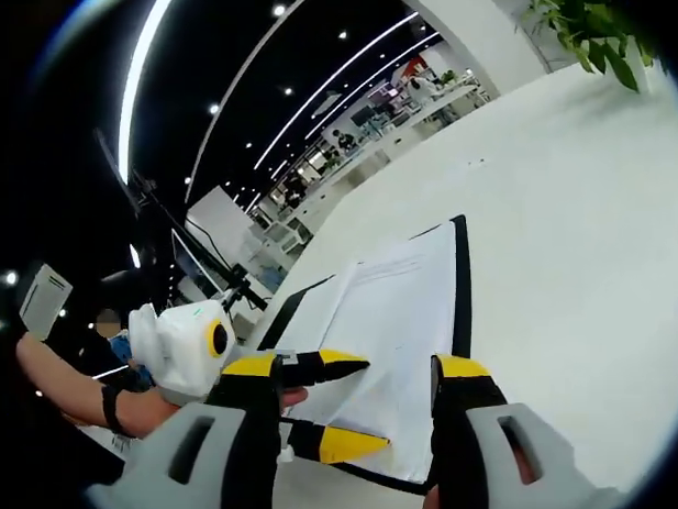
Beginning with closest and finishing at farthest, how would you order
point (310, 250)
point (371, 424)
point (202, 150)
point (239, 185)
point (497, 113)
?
point (371, 424), point (497, 113), point (310, 250), point (202, 150), point (239, 185)

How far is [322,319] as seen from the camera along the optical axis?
1.184 ft

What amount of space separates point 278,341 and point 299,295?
144 mm

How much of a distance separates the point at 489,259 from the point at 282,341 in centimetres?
38.1

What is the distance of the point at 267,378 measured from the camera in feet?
0.268

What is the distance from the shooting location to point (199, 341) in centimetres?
12.3

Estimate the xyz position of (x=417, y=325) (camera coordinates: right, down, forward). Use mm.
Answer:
(73, 67, 202)

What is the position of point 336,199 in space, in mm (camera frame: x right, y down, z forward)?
(-29, -655, 2721)

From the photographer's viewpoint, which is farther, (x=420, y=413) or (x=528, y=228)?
(x=528, y=228)

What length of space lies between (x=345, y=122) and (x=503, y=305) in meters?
6.236

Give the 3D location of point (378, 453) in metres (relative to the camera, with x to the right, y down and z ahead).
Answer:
(0.026, 0.143, 0.120)

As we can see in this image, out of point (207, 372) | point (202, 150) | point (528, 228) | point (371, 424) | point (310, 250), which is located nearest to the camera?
point (207, 372)

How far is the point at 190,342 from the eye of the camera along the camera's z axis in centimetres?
11.9

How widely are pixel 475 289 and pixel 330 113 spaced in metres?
6.514

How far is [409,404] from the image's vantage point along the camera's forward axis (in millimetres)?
140

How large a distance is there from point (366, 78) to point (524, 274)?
280.70 inches

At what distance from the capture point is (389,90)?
13.163ft

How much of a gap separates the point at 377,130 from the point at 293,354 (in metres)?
5.941

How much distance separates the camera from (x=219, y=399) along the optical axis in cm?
6.4

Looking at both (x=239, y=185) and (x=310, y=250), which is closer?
(x=310, y=250)

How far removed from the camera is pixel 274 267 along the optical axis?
405.9 cm

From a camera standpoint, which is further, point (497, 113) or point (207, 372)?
point (497, 113)

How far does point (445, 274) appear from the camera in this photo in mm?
227
